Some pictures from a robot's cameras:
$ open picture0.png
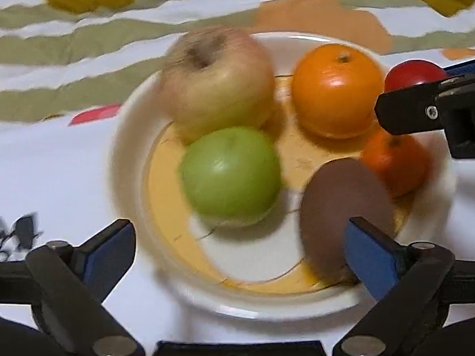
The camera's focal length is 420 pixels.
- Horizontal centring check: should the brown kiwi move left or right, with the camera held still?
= left
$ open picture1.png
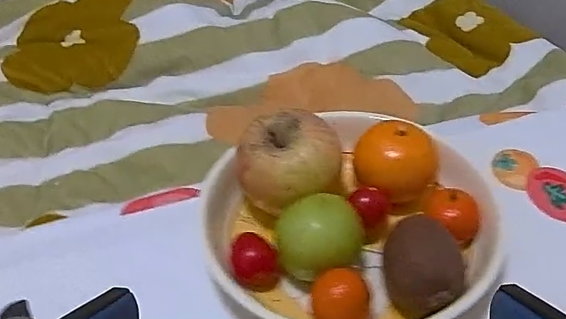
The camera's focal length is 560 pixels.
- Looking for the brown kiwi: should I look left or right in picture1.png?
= right
